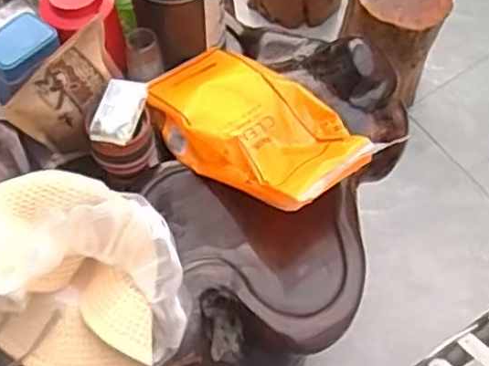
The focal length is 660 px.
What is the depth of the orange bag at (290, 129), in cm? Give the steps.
Edge pixels: (152, 80), (347, 176)
True size ≈ 27.1 cm
Size in pixels = sqrt((347 - 152)^2 + (176 - 80)^2) = 217 px
Depth = focal length * true size / size in pixels = 660 * 27.1 / 217 = 82.4 cm
